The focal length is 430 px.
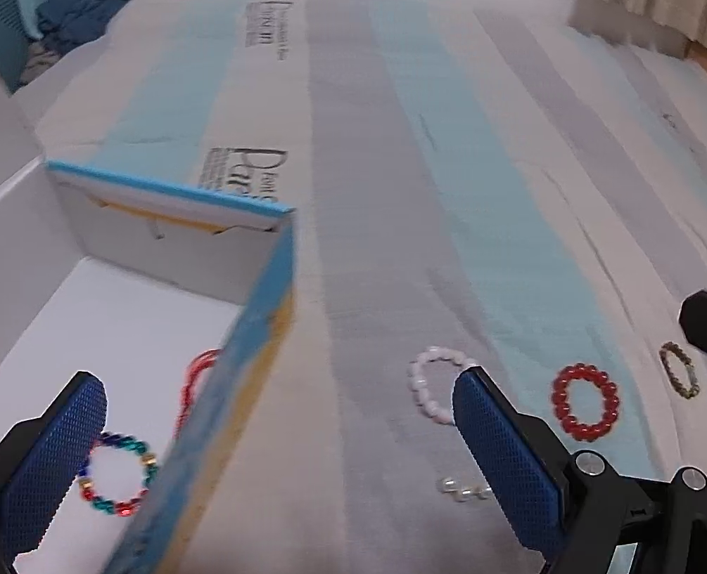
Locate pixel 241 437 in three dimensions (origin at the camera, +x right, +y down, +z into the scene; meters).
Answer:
(-0.076, 0.109, 0.289)

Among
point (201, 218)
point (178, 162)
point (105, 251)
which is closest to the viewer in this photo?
point (201, 218)

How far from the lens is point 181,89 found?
61.6cm

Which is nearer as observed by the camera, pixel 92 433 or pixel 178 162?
pixel 92 433

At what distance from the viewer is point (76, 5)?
69.3 cm

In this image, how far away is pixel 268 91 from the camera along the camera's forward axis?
63.4cm

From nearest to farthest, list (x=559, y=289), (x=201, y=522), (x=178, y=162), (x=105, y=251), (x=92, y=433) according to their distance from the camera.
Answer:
(x=92, y=433)
(x=201, y=522)
(x=105, y=251)
(x=559, y=289)
(x=178, y=162)

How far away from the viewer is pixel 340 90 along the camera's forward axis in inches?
25.84

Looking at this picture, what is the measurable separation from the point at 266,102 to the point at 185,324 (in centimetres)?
41.4

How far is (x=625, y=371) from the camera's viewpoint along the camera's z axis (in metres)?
0.367

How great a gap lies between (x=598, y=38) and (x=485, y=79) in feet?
2.273

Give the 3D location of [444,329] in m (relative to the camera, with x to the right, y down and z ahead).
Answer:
(0.082, 0.038, 0.378)

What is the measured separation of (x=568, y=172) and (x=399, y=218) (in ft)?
1.077

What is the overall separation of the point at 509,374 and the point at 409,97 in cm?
50.0

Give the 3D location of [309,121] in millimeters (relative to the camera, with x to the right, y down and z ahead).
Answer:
(-58, -237, 586)

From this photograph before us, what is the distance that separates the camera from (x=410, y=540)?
260mm

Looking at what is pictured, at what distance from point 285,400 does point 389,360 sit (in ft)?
0.299

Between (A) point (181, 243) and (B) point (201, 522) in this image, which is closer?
(B) point (201, 522)

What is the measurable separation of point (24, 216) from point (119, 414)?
7.29 inches

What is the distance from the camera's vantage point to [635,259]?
48.1 centimetres

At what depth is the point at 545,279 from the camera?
43.6 centimetres

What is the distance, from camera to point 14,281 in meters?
0.285

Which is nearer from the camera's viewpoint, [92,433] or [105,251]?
[92,433]
